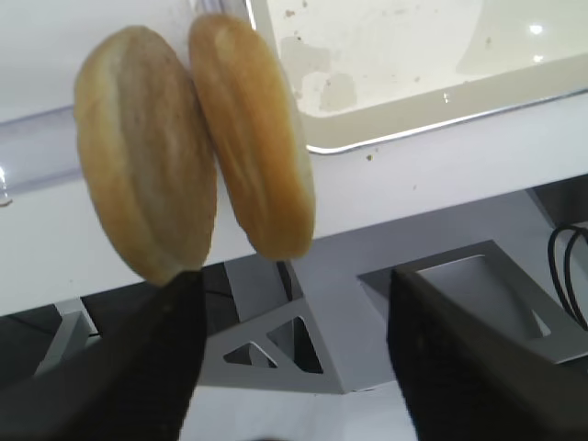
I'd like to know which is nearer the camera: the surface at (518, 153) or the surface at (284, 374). The surface at (518, 153).
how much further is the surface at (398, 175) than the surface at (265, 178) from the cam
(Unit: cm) 11.2cm.
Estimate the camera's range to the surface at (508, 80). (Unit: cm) 22.5cm.
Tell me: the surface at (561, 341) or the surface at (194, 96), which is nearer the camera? The surface at (194, 96).
